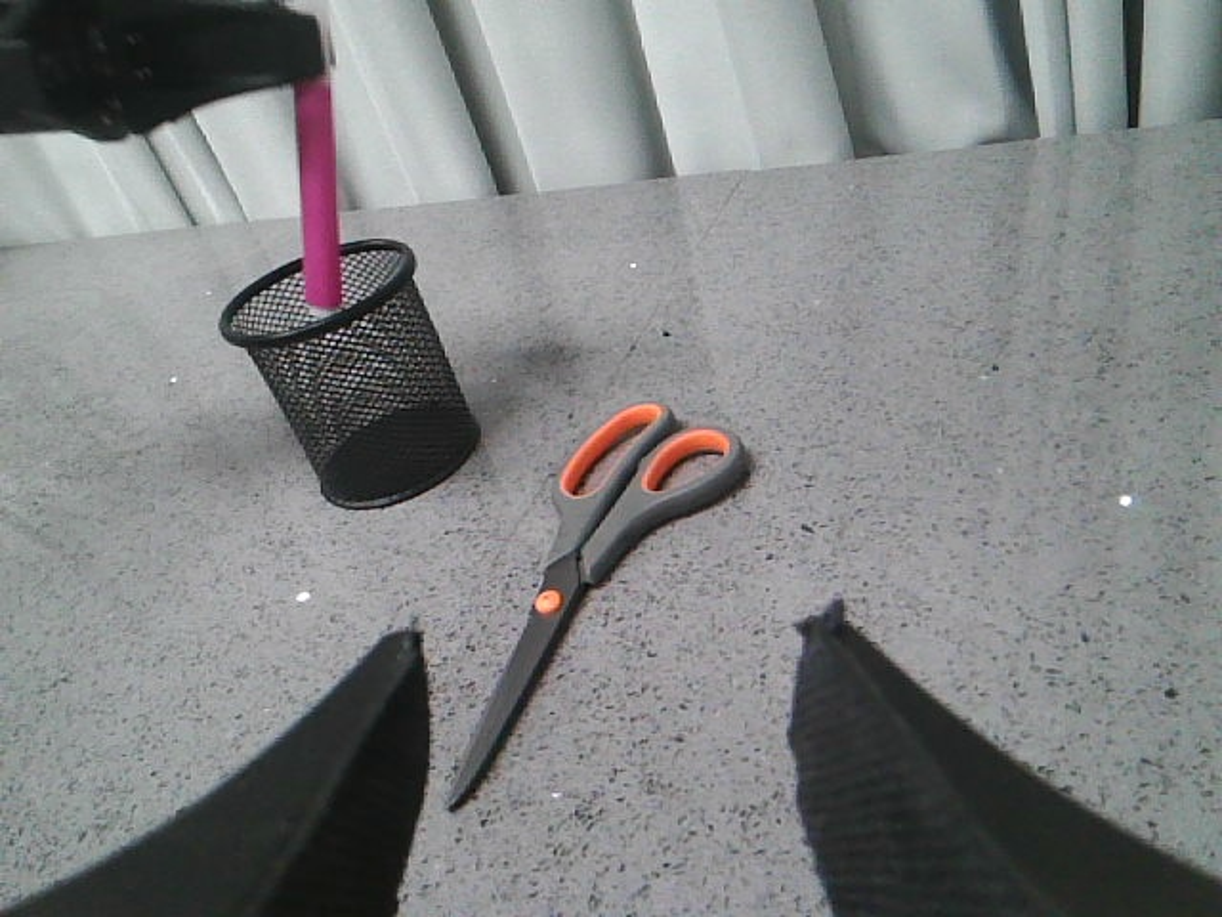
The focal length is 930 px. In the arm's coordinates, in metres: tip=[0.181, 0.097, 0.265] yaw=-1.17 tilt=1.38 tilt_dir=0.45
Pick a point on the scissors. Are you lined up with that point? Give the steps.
Scissors: pixel (594, 551)
Going straight down, the gripper lands: below the image
Error right in the image ≈ -0.048 m
Error up in the image ≈ 0.203 m
Image right, in the arm's axes = (cos(yaw), sin(yaw)) = (cos(-1.17), sin(-1.17)) = (0.390, -0.921)
Image up, in the arm's axes = (-sin(yaw), cos(yaw)) = (0.921, 0.390)
Move = error right × image right + error up × image up = -0.048 × (0.390, -0.921) + 0.203 × (0.921, 0.390) = (0.168, 0.123) m
Target = tip + move = (0.181, 0.097) + (0.168, 0.123) = (0.349, 0.220) m
Distance to move = √(0.168² + 0.123²) = 0.208 m
Lined up (within 0.02 m)? 0.208 ≥ 0.02, so no
